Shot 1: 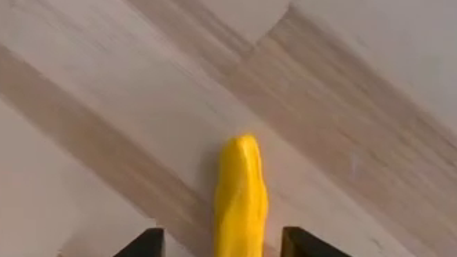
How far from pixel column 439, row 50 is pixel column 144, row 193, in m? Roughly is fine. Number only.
0.08
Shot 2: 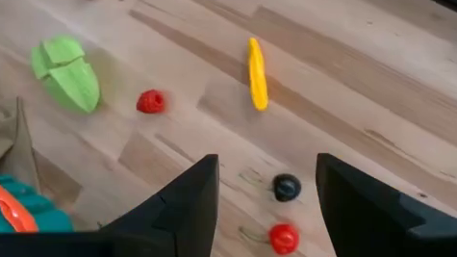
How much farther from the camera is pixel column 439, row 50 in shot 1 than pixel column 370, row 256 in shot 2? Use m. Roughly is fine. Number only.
0.04
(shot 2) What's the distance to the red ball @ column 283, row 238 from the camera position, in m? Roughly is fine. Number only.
0.27
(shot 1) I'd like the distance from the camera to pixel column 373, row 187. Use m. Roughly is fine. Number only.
0.12
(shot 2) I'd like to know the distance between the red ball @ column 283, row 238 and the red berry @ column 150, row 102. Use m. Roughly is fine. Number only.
0.17
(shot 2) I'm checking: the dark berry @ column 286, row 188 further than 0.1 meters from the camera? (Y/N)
Y.
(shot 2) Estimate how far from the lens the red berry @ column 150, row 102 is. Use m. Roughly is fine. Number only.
0.29
